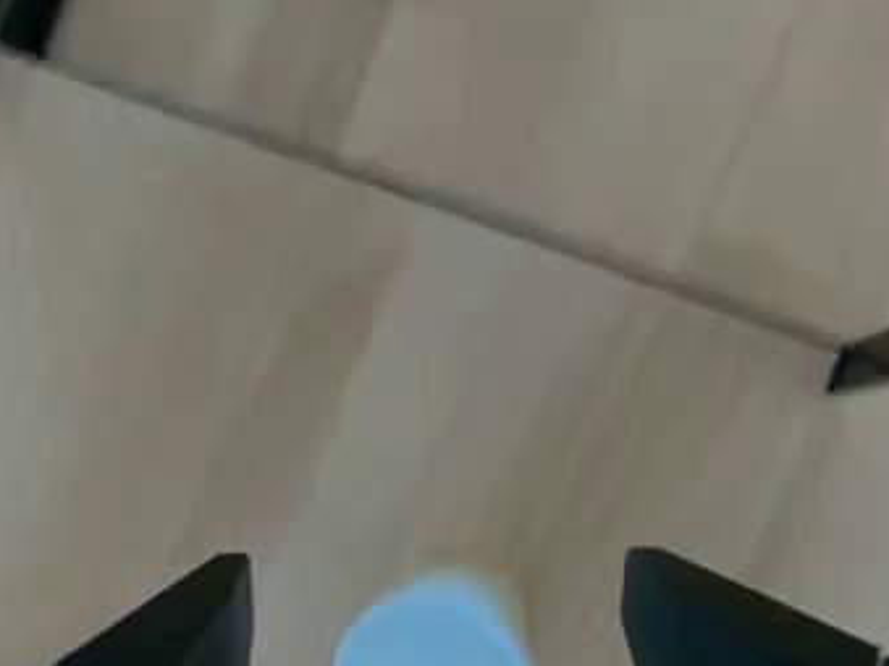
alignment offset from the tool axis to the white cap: Left: 0.1 inches, down: 0.3 inches.
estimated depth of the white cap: 4.3 inches.
